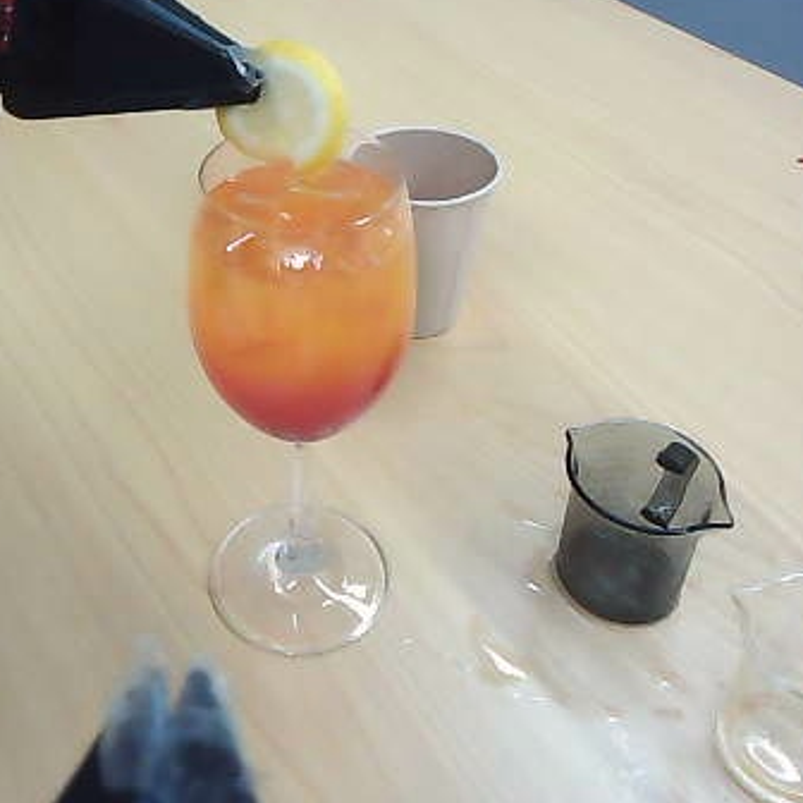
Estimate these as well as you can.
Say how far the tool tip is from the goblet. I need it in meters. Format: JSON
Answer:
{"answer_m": 0.236}
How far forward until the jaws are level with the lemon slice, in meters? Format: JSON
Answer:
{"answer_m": 0.263}
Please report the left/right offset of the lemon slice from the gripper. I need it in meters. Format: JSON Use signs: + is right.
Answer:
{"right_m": 0.007}
